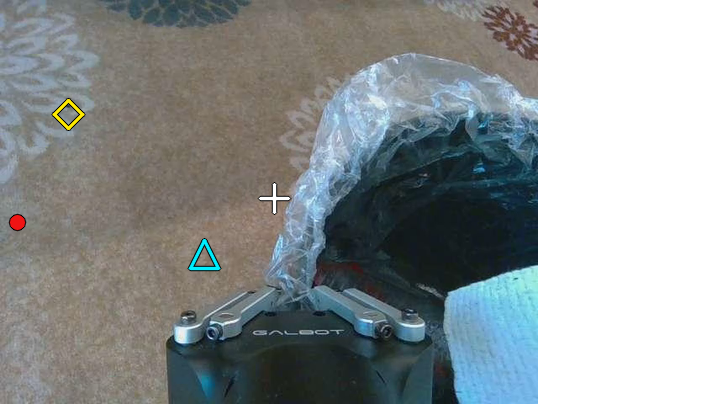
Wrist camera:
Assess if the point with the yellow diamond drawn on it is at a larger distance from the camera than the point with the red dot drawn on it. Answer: yes
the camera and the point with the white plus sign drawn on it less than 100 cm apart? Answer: yes
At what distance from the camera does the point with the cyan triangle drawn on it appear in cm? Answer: 45.4 cm
